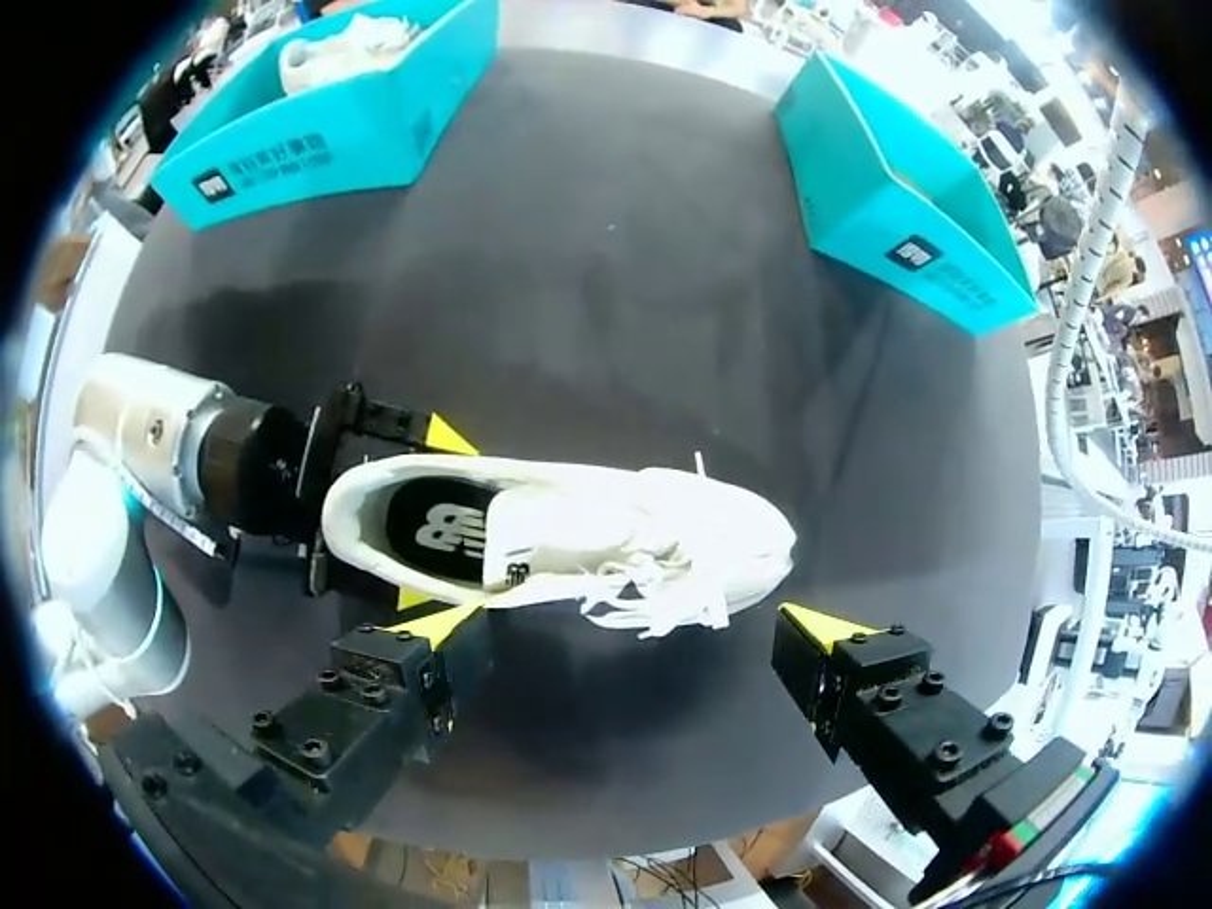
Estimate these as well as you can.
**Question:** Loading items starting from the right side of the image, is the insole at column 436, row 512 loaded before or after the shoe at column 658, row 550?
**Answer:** after

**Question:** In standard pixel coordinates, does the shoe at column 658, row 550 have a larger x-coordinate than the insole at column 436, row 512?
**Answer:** yes

